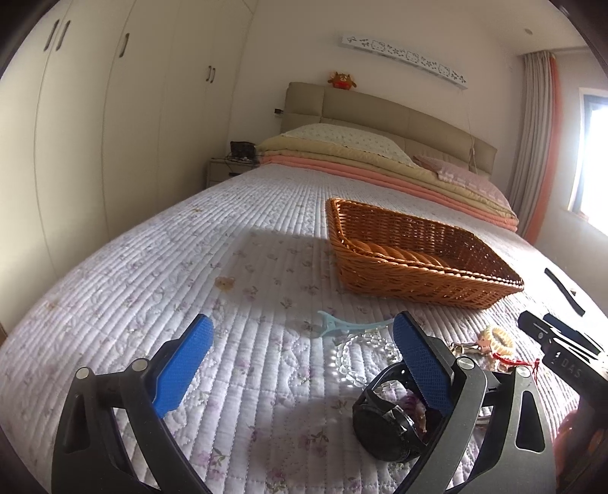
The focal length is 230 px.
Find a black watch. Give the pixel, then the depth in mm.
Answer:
(387, 414), 92 mm

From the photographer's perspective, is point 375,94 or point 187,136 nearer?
point 187,136

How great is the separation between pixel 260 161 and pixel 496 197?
153.2 centimetres

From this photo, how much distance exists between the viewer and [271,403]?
0.417ft

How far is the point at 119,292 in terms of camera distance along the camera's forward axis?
17.5 centimetres

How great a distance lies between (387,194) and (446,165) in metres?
0.616

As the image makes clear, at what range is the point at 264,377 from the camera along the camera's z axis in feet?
0.474

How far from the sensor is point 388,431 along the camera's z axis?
89 millimetres

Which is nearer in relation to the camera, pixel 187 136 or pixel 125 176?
pixel 125 176

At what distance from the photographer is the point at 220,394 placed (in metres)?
0.125

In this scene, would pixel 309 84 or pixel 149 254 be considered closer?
pixel 149 254

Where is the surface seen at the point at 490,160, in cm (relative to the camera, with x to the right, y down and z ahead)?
(167.2, -82.2, 148.9)

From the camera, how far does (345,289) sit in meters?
0.257

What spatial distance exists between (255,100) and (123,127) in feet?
4.157

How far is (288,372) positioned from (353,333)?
7.3 cm

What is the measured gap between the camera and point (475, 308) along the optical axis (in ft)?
0.853

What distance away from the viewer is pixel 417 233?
1.190ft

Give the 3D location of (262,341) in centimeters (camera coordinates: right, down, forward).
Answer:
(-3.3, 7.0, 17.3)
